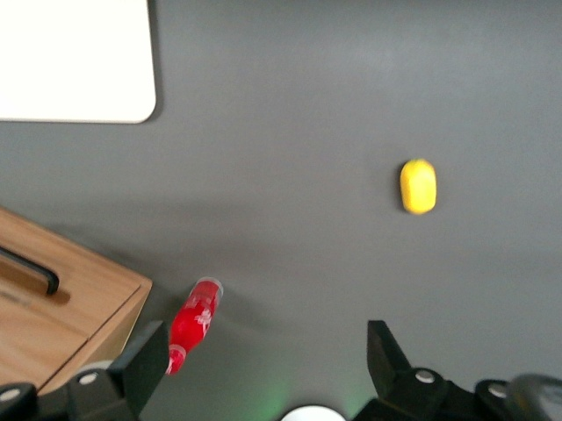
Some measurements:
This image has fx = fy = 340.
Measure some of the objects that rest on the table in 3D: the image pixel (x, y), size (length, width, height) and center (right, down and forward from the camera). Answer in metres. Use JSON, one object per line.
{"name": "yellow object", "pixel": [418, 180], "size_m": [0.080, 0.047, 0.047], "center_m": [0.201, -0.038, 0.506]}

